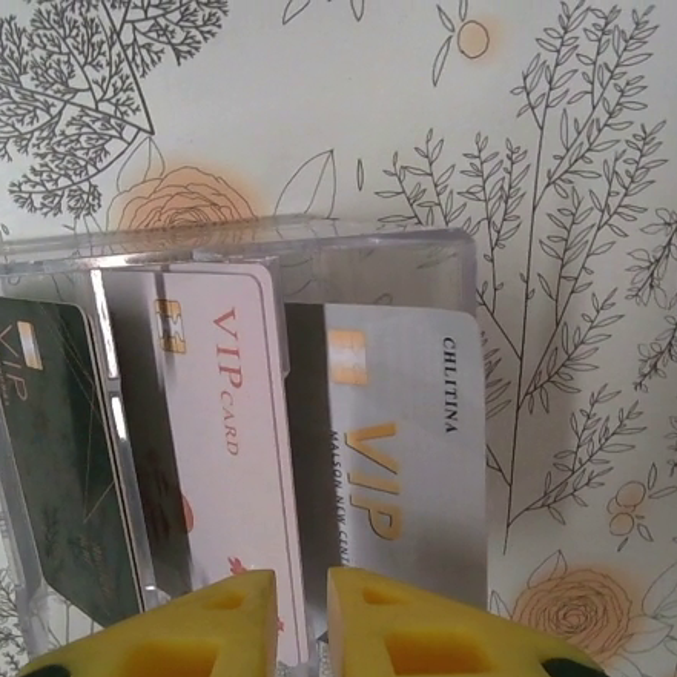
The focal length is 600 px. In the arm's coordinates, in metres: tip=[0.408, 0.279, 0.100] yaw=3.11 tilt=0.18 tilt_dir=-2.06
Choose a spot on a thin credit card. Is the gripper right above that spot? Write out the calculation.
Thin credit card: at (43, 364)
Where the gripper would land: (290, 508)
Offset right in the image ≈ -0.053 m
Offset up in the image ≈ 0.024 m
Image right, in the arm's axes = (cos(yaw), sin(yaw)) = (cos(3.11), sin(3.11)) = (-1.000, 0.032)
Image up, in the arm's axes = (-sin(yaw), cos(yaw)) = (-0.032, -1.000)
Move = offset right × image right + offset up × image up = -0.053 × (-1.000, 0.032) + 0.024 × (-0.032, -1.000) = (0.052, -0.026) m
New position = tip + move = (0.408, 0.279) + (0.052, -0.026) = (0.460, 0.253) m
Length of the move = √(0.052² + (-0.026)²) = 0.058 m
Lined up (within 0.02 m)? 0.058 ≥ 0.02, so no
